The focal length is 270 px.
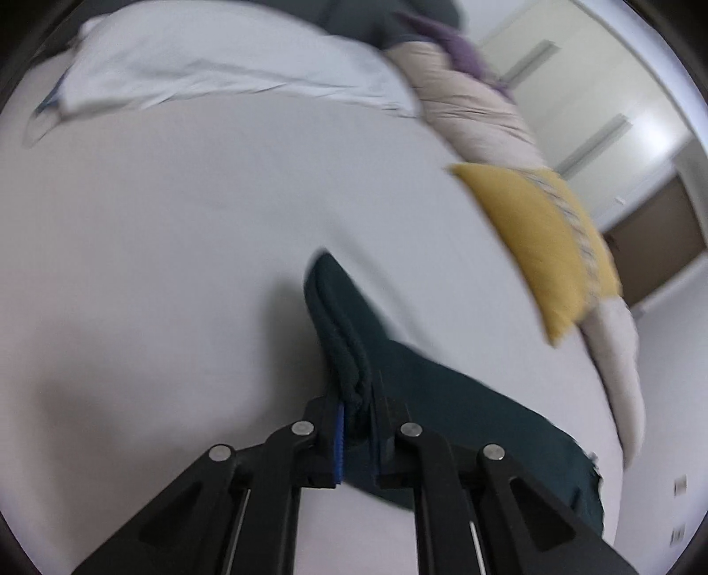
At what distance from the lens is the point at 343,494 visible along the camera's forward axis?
0.121 meters

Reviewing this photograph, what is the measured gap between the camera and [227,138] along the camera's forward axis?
208 millimetres

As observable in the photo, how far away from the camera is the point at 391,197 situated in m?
0.301

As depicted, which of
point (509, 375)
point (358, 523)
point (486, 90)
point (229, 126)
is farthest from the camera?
point (486, 90)

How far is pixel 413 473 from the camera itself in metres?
0.064

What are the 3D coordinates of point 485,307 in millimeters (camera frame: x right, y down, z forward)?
(159, 4, 300)

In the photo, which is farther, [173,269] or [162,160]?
[162,160]

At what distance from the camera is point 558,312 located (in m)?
0.394

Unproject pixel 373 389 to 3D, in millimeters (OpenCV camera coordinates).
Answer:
(7, 34, 102)

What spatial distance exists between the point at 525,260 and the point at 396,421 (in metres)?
0.483

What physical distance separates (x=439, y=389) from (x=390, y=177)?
275 millimetres

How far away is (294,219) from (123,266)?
132mm

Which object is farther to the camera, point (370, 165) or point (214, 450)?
point (370, 165)

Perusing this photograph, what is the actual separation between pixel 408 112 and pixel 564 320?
25.49 inches

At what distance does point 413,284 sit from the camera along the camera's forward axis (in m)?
0.241

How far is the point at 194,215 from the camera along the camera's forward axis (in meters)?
0.156

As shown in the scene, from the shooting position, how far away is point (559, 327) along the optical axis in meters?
0.393
